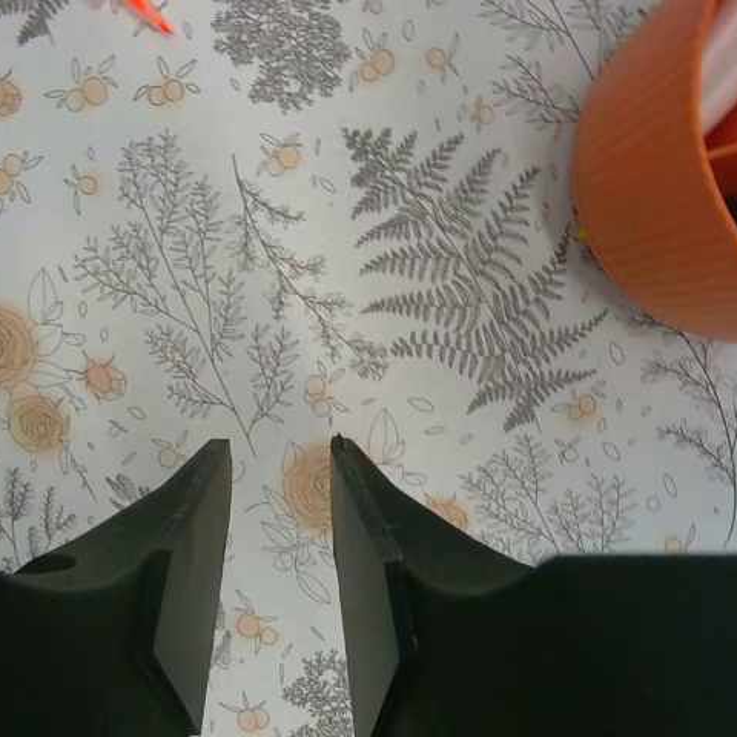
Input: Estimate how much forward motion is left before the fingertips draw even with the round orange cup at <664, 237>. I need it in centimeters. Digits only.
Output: 8.4
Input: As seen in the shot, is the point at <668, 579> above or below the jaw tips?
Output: below
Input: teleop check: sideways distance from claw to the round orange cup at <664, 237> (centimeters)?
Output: right by 12.9
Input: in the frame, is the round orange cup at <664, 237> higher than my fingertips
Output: yes
